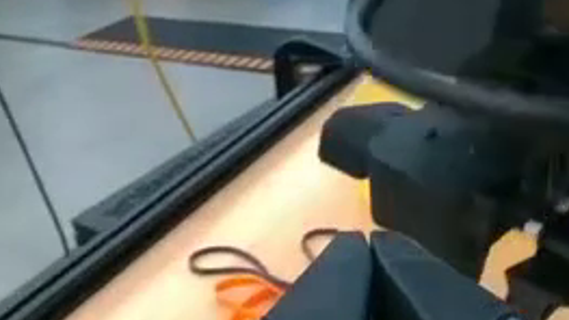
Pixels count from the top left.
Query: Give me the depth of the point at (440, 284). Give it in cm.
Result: 8.4
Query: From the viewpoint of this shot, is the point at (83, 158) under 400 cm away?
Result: Yep.
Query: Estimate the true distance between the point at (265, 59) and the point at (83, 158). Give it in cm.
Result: 98.2
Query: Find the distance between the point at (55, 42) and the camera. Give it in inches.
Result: 147.4
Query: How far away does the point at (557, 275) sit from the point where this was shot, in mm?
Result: 268
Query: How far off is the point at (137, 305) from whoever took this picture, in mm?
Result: 410
